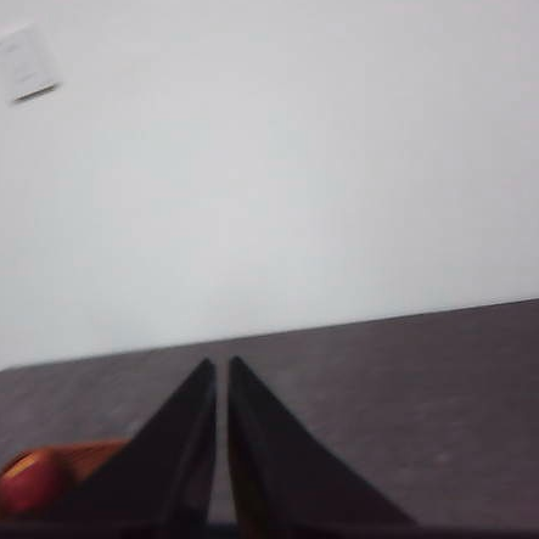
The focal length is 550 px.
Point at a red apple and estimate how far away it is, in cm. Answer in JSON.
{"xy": [34, 481], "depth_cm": 61.7}
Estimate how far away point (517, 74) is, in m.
0.634
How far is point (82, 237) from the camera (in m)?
0.883
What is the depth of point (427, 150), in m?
0.694
